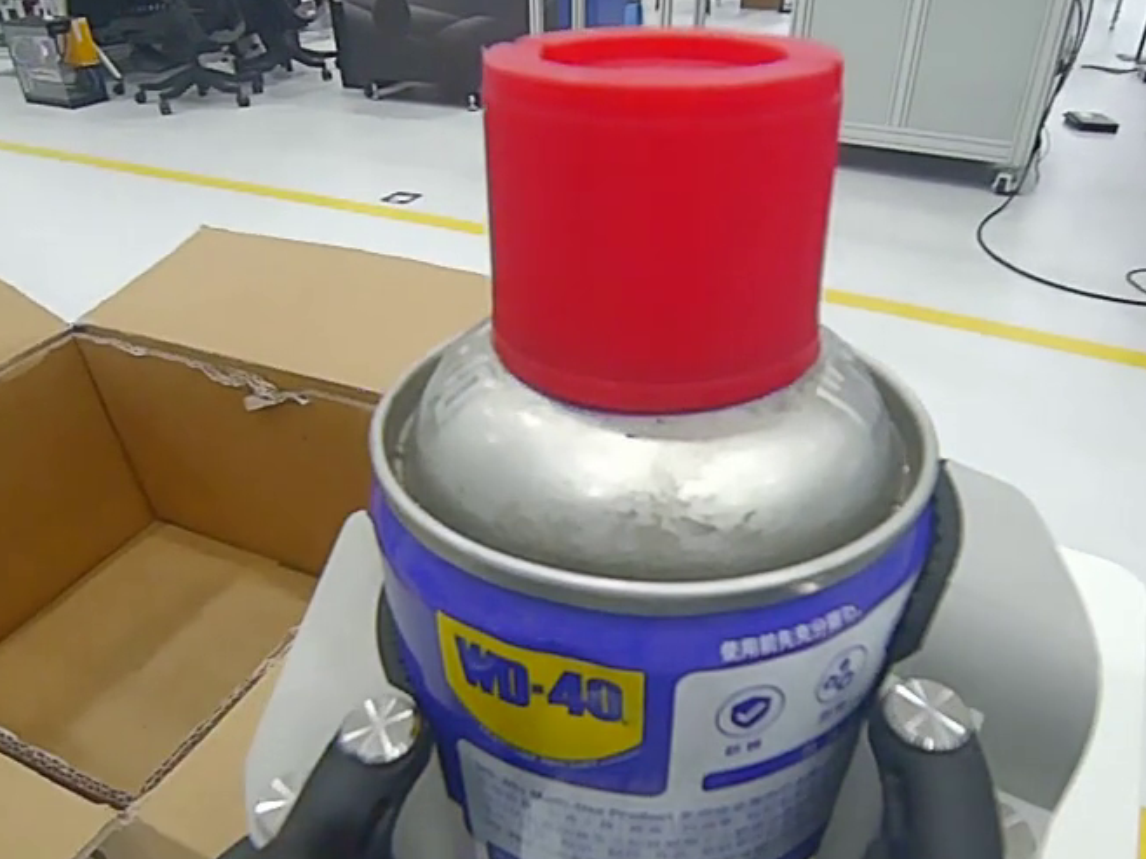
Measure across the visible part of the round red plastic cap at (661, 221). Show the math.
True span ≈ 3.1 cm
Edges: (490, 221), (828, 221)
Apparent span = 828 - 490 = 338 px
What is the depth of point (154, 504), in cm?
58.5
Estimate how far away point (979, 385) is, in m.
2.023
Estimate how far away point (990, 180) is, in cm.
326.5
